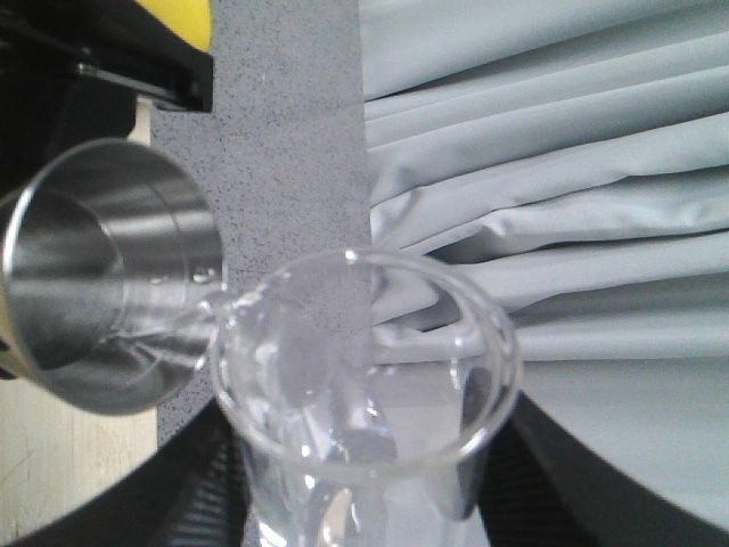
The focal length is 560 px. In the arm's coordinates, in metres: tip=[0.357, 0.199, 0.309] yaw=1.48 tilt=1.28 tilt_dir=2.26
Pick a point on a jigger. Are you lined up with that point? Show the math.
Jigger: at (112, 247)
Going straight down, the gripper lands at: (337, 415)
Error right in the image ≈ -0.033 m
Error up in the image ≈ 0.033 m
Image right, in the arm's axes = (cos(yaw), sin(yaw)) = (cos(1.48), sin(1.48)) = (0.091, 0.996)
Image up, in the arm's axes = (-sin(yaw), cos(yaw)) = (-0.996, 0.091)
Move = error right * image right + error up * image up = -0.033 * (0.091, 0.996) + 0.033 * (-0.996, 0.091) = (-0.036, -0.030) m
Target = tip + move = (0.357, 0.199) + (-0.036, -0.030) = (0.321, 0.169) m
Length of the move = sqrt((-0.036)^2 + (-0.030)^2) = 0.047 m
Lined up (within 0.02 m)? 0.047 >= 0.02, so no
